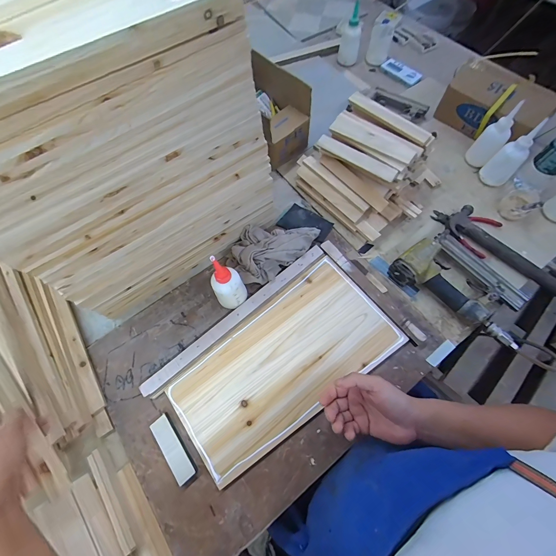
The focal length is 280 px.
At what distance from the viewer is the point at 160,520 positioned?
449 millimetres

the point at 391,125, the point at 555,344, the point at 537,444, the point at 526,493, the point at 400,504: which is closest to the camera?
the point at 526,493

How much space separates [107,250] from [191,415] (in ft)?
1.058

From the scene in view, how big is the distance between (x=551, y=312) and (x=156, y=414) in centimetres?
138.6

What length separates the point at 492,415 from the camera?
387 mm

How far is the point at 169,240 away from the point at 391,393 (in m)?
0.457

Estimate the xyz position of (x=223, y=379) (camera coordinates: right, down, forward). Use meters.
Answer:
(-0.104, 0.193, 0.527)

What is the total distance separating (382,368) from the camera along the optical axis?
530 millimetres

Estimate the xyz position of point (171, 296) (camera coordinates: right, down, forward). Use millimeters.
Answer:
(-233, 41, 609)

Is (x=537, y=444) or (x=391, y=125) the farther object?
(x=391, y=125)

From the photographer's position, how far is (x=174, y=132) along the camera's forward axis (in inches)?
15.45

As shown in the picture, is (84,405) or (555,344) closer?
(84,405)

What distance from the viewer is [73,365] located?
0.539 meters

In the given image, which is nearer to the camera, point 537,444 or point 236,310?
point 537,444

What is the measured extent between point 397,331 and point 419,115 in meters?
0.629

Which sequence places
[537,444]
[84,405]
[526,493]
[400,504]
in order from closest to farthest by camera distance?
[526,493], [400,504], [537,444], [84,405]

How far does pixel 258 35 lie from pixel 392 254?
93.1 centimetres

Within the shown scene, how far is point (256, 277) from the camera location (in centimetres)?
60.6

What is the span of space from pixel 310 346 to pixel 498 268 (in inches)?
17.26

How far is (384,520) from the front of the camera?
291 mm

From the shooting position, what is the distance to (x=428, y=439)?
1.254 feet

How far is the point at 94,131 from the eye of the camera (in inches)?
12.91

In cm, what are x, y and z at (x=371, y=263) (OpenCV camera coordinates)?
(21.2, -3.3, 62.9)
